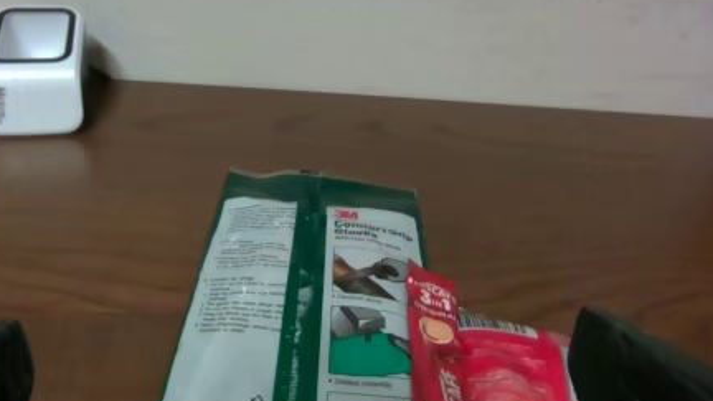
Between pixel (415, 200) and pixel (418, 167), the lens is nearest to pixel (415, 200).
The depth of pixel (98, 243) is 35.6 cm.
The camera sees pixel (570, 172) at a depth of 53.3 cm.
The distance from pixel (570, 172) to pixel (418, 167) is 14.8 cm.
The distance from pixel (98, 243) to pixel (423, 58) is 39.8 cm.
